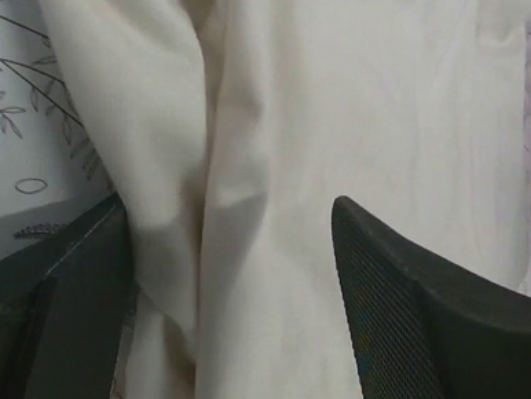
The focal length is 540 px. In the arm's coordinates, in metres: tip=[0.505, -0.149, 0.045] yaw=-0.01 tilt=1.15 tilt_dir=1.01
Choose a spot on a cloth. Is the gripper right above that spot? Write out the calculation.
Cloth: at (281, 44)
Where the gripper would land: (230, 205)
Offset right in the image: about 0.017 m
Offset up in the image: about 0.046 m
Image right, in the arm's axes = (cos(yaw), sin(yaw)) = (cos(-0.01), sin(-0.01)) = (1.000, -0.010)
Image up, in the arm's axes = (-sin(yaw), cos(yaw)) = (0.010, 1.000)
Move = offset right * image right + offset up * image up = 0.017 * (1.000, -0.010) + 0.046 * (0.010, 1.000) = (0.017, 0.046) m
Goal = tip + move = (0.505, -0.149) + (0.017, 0.046) = (0.522, -0.103) m
Length of the move = sqrt(0.017^2 + 0.046^2) = 0.049 m
Lined up (within 0.02 m)? 0.049 >= 0.02, so no
